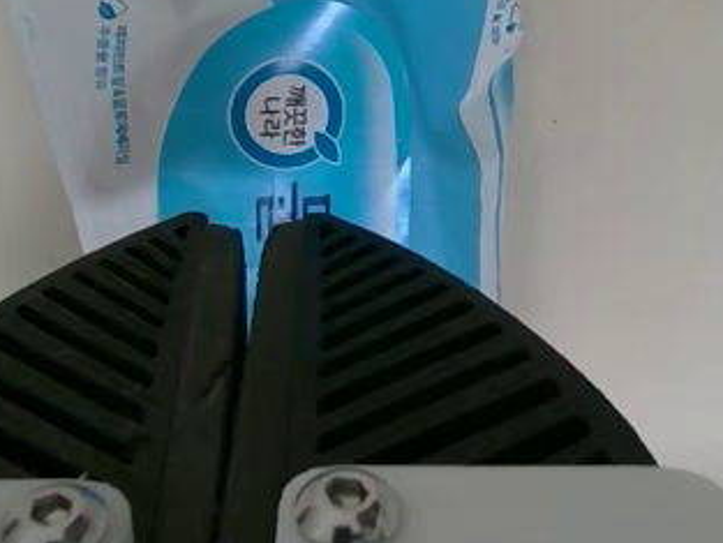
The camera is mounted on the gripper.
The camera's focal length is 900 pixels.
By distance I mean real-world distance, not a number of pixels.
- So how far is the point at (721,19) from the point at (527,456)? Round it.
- 15 centimeters
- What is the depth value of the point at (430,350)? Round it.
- 9 centimeters
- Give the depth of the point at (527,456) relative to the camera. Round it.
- 8 centimeters
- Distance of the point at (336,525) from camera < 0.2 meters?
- Yes
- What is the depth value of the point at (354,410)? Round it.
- 9 centimeters
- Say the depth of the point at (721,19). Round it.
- 19 centimeters
